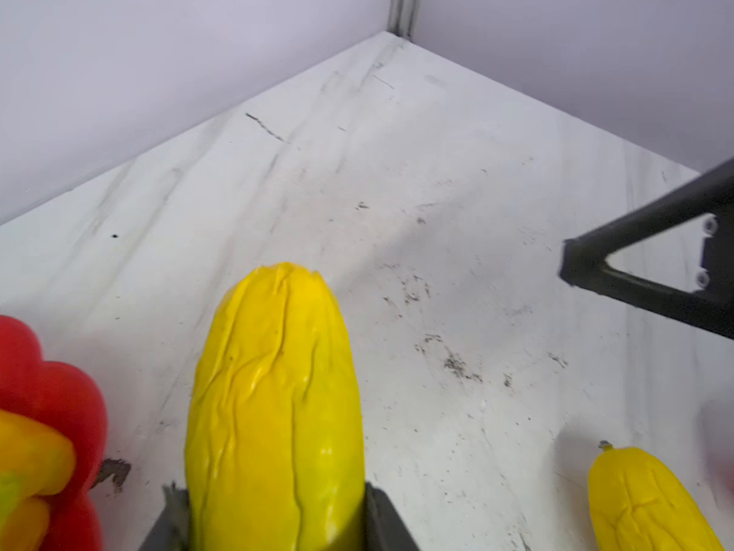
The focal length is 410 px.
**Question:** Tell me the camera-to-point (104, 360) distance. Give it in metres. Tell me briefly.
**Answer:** It's 0.277 m away.

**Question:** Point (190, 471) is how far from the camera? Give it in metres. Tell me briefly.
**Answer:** Point (190, 471) sits about 0.085 m away.

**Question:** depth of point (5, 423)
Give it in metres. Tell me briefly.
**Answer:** I'd say 0.201 m.

